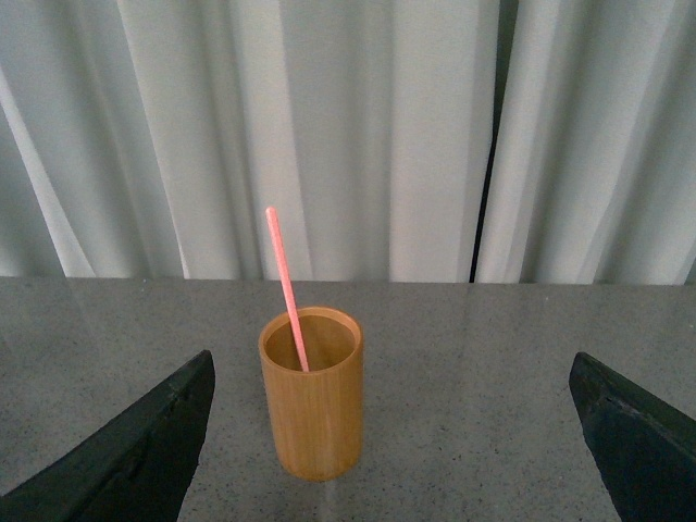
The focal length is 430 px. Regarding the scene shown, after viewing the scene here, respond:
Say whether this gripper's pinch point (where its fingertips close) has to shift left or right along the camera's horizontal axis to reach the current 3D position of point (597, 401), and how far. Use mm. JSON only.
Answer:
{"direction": "right", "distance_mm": 43}

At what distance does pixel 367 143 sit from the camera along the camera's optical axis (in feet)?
1.88

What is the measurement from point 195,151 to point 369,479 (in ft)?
1.44

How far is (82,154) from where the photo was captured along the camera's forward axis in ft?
1.87

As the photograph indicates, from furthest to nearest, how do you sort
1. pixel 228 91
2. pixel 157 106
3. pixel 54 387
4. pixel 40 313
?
pixel 40 313 → pixel 228 91 → pixel 157 106 → pixel 54 387

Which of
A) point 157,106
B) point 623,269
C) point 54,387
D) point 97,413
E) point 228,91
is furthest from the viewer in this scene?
point 623,269

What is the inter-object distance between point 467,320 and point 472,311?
0.02m

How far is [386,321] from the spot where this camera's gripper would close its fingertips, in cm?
46.8

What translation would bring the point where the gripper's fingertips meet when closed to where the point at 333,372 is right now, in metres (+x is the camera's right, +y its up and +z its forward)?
(-0.019, -0.052, 0.206)

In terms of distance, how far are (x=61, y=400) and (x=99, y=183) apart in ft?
0.98

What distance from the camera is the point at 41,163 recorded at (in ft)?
1.84

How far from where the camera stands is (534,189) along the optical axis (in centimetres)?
57.2

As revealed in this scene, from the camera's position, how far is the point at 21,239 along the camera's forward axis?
674 mm

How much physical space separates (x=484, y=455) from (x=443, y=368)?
4.49 inches

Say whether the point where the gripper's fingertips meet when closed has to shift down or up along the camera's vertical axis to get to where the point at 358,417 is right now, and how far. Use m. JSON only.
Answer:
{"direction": "down", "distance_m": 0.101}

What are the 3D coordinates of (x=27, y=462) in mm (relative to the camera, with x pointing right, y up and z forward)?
(-293, -179, 392)

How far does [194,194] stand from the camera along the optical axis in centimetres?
58.7

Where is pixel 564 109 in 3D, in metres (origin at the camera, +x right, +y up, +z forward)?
(0.276, 0.201, 0.549)

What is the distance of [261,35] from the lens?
47.4 cm

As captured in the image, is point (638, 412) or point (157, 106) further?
point (157, 106)

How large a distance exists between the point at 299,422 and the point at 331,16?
1.384 feet

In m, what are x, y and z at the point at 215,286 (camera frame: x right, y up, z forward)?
(-0.197, -0.030, 0.641)

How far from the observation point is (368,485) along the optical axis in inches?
14.36

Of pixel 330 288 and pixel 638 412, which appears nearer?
pixel 638 412

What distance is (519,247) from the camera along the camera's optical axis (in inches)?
24.28

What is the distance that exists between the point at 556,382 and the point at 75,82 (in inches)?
26.47

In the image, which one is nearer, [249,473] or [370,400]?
[249,473]
